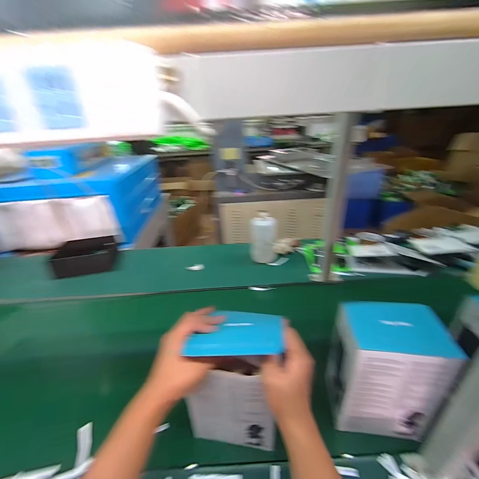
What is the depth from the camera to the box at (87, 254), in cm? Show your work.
Edge pixels: (49, 262), (118, 252)
Real span across the line of sight ~ 31.2 cm
Apparent span = sqrt((118 - 49)**2 + (262 - 252)**2) = 70 px
Focal length ~ 250 px
Distance from the camera = focal length * real span / apparent span = 250 * 31.2 / 70 = 111.4 cm
